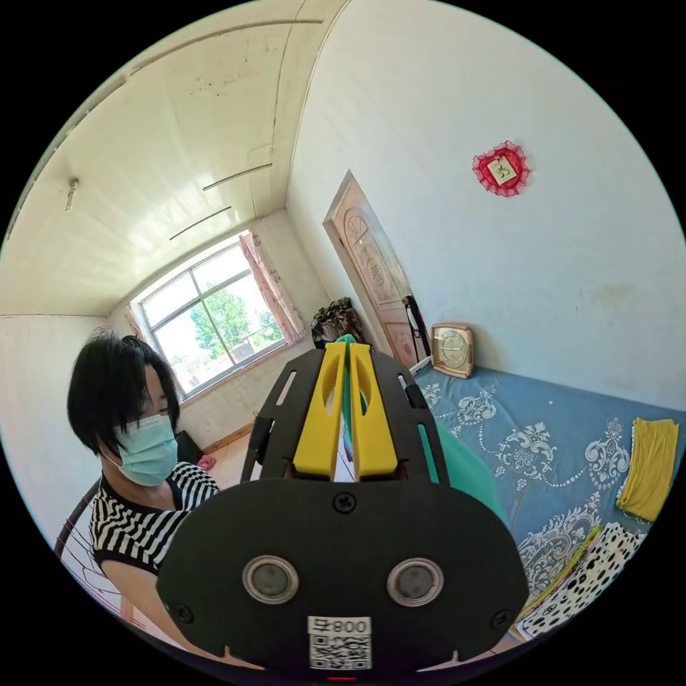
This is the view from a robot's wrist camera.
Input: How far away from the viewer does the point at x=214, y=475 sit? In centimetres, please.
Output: 208.2 centimetres
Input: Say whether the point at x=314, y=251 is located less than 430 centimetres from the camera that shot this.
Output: Yes
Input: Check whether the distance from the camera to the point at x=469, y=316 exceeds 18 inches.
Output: Yes
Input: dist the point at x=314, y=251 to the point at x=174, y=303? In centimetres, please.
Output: 255.9 centimetres
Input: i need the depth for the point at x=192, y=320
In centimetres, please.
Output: 274.8 centimetres
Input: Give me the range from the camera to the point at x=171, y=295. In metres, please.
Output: 2.598 metres
